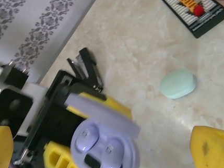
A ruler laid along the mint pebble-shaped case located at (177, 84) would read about 6 centimetres.
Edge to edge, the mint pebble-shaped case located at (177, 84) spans 4 centimetres.
